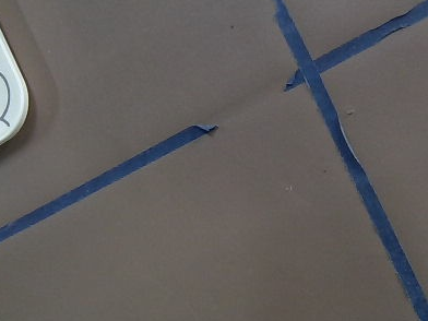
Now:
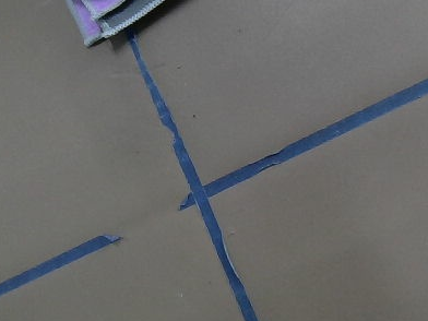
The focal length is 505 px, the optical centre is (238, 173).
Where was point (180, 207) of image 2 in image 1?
[286, 87]
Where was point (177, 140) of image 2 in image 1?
[280, 8]
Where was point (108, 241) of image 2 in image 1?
[202, 132]
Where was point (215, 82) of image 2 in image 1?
out of view
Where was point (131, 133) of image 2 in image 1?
[224, 5]
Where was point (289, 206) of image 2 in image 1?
[421, 77]
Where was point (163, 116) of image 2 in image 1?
out of view
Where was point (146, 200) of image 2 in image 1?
[245, 81]
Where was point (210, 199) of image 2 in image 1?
[322, 75]
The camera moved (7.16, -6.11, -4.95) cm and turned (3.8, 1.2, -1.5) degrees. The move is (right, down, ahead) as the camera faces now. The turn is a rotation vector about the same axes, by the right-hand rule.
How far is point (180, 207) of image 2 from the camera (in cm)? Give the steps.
In image 1: (286, 87)
Lens distortion: small
Corrected for the turn = (286, 87) rotated by (-3.8, -1.2, 1.5) degrees = (277, 122)
Disparity in x = 277 - 180 = 97 px
Pixels from centre = 277 - 238 = 39 px
Depth = (focal length * move right - pixels from centre * move ahead) / disparity = (505 * 7.16 - 39 * (-4.95)) / 97 = (3615.8 - (-193.05)) / 97 = 3808.85 / 97 = 39.3 cm
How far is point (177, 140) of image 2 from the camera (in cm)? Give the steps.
In image 1: (280, 8)
Lens distortion: small
Corrected for the turn = (280, 8) rotated by (-3.8, -1.2, 1.5) degrees = (272, 46)
Disparity in x = 272 - 177 = 95 px
Pixels from centre = 272 - 238 = 34 px
Depth = (focal length * move right - pixels from centre * move ahead) / disparity = (505 * 7.16 - 34 * (-4.95)) / 95 = (3615.8 - (-168.3)) / 95 = 3784.1 / 95 = 39.8 cm
